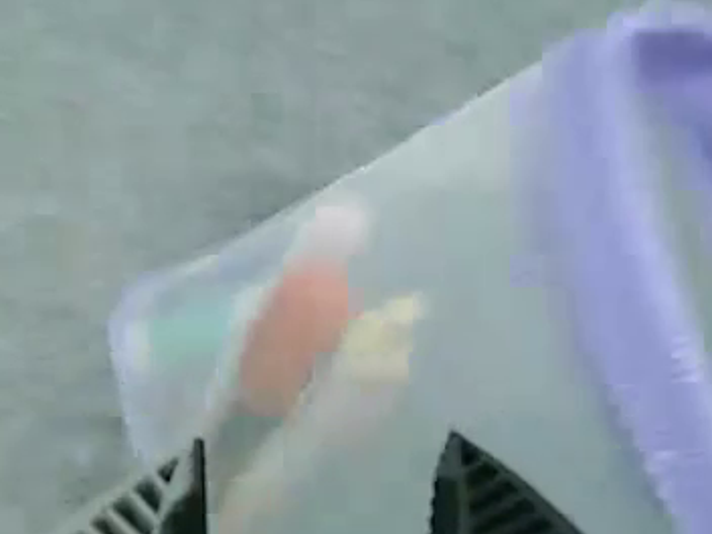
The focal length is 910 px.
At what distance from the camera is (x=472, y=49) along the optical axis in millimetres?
432

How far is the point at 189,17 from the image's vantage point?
0.413 metres

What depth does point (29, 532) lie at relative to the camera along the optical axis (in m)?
0.278

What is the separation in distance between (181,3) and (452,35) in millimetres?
125

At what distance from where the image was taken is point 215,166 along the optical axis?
1.214ft

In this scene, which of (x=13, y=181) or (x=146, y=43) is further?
(x=146, y=43)

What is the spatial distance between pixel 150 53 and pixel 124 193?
0.251 feet

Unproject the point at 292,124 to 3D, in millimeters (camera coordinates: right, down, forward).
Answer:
(-27, -60, 389)

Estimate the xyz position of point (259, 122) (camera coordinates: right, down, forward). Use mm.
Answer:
(-41, -61, 387)

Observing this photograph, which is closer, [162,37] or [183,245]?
[183,245]

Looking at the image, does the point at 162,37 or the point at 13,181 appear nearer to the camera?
the point at 13,181

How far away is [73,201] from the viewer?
349mm

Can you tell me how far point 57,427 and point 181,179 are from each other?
0.115 m

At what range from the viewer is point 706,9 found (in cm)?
47.7

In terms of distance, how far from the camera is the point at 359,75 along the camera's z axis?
411 millimetres

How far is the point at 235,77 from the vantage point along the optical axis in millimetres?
398

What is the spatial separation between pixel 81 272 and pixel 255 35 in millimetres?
145
